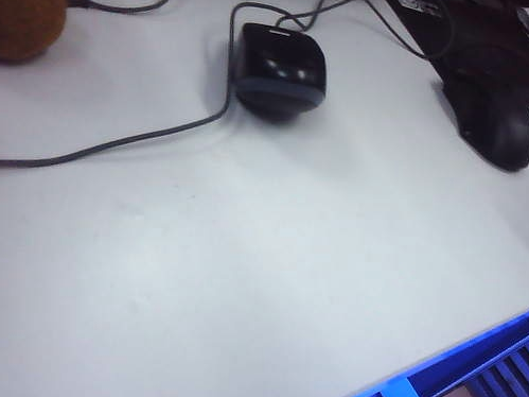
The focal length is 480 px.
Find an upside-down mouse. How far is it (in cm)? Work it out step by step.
Location: (278, 66)
Endpoints: (236, 67), (326, 79)
Span in the image = √((326 - 236)² + (79 - 67)²) = 91 px
Physical span ≈ 5.3 cm
Distance = focal length × physical span / span in the image = 480 × 5.3 / 91 = 28.0 cm
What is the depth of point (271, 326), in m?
0.22
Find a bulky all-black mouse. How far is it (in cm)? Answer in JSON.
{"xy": [503, 125], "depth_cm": 39.2}
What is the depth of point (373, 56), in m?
0.43
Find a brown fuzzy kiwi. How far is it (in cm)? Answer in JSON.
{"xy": [3, 21], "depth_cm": 22.3}
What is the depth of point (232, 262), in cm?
23.0
